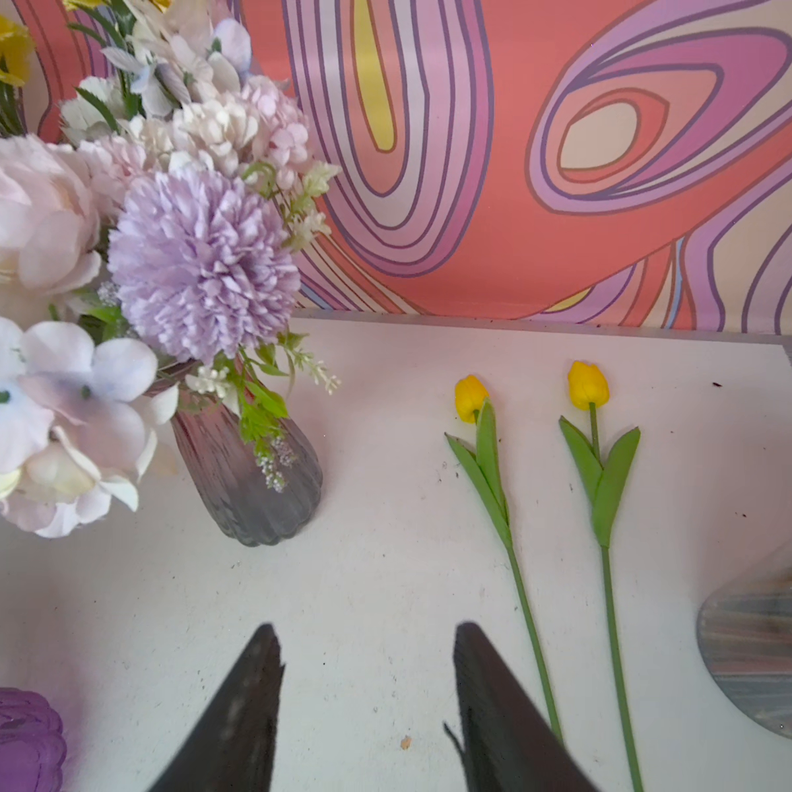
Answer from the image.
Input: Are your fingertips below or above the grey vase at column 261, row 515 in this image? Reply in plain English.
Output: In the image, the fingertips are below the grey vase at column 261, row 515.
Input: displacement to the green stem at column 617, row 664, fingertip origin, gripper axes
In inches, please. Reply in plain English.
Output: About 6.8 inches right, 8.0 inches down and 5.3 inches forward.
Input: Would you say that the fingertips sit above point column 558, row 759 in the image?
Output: Yep.
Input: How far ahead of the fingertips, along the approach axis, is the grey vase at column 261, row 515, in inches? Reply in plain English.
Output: Approximately 8.5 inches.
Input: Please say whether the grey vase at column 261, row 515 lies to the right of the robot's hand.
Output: nope
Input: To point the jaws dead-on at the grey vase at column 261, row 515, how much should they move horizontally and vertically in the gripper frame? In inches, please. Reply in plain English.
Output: Aligning the claw with the grey vase at column 261, row 515 in the gripper's frame takes 3.4 inches left and 6.0 inches down.
